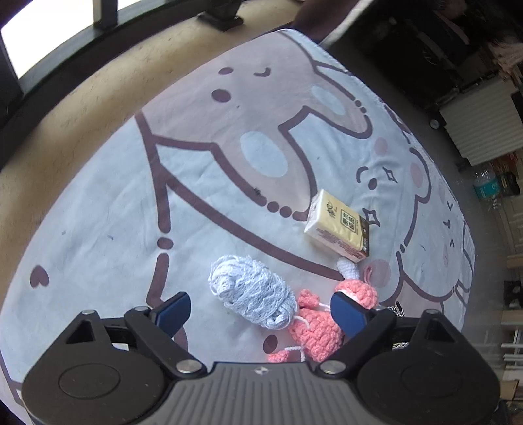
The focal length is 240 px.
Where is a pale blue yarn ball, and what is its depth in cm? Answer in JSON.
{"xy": [252, 291], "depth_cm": 19.3}
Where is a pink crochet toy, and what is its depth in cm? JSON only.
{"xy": [320, 324], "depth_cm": 21.0}
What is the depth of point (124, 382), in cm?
4.9
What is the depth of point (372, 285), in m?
0.289
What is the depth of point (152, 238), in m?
0.208
